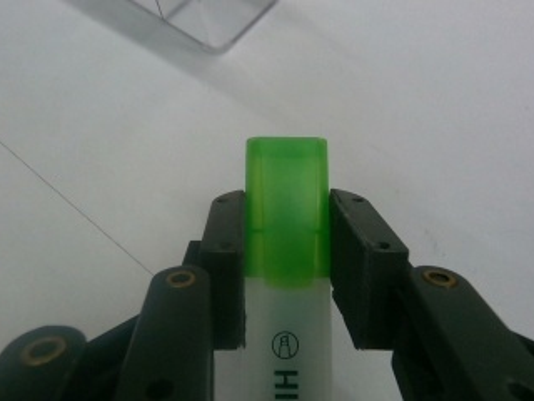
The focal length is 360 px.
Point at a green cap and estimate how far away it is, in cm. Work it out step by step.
Pixel: (286, 167)
Edge pixels: (246, 212), (327, 212)
Span in pixels = 327 − 246 = 81 px
Actual span ≈ 2.1 cm
Distance from the camera = focal length × actual span ÷ span in pixels = 360 × 2.1 ÷ 81 = 9.3 cm
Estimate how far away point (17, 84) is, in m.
0.197
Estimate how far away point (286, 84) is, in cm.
19.0
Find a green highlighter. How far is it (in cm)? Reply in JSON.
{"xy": [287, 319], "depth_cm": 8.7}
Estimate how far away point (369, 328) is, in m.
0.076
